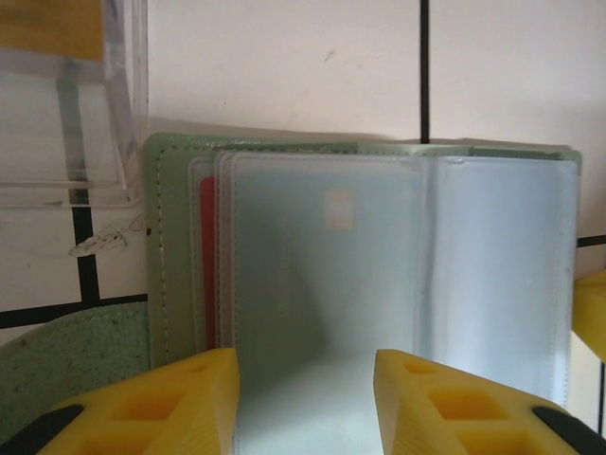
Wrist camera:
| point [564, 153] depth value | 6 inches. |
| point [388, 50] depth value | 4 inches. |
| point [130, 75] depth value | 3 inches. |
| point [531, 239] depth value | 5 inches. |
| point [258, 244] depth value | 4 inches. |
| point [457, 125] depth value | 5 inches. |
